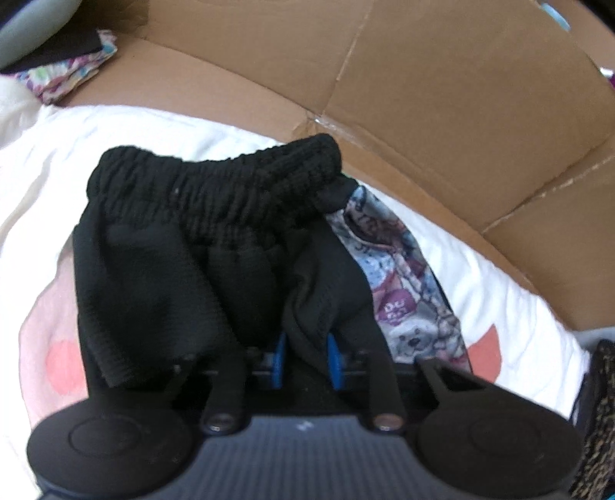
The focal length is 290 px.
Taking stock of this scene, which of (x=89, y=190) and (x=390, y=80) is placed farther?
(x=390, y=80)

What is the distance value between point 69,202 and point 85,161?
3.3 centimetres

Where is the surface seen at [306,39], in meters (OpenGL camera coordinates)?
(0.002, 0.211, -0.202)

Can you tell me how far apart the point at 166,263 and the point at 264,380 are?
0.063 metres

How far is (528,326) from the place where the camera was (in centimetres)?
21.3

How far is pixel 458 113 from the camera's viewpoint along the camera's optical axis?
7.71 inches

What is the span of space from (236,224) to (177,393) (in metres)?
0.079

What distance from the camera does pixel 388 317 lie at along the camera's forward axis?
0.500 feet

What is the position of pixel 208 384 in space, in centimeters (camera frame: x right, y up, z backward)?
(-3.1, -3.8, -8.3)

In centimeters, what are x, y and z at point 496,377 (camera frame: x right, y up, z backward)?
(16.2, -9.3, -18.8)

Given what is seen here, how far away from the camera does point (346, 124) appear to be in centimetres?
25.0

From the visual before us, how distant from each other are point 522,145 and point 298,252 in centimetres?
22.2

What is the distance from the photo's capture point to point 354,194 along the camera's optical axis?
154 millimetres

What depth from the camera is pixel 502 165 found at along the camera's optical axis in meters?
0.210

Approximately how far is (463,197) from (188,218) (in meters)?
0.269

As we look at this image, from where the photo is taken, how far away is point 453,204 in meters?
0.272

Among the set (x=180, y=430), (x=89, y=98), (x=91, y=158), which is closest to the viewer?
(x=180, y=430)

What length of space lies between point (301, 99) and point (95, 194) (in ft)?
0.755

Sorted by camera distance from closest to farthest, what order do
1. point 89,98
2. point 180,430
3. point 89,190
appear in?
1. point 180,430
2. point 89,190
3. point 89,98

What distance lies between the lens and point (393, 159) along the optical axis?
0.857 ft

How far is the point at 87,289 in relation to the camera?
0.092 meters

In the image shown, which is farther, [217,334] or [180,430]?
[217,334]
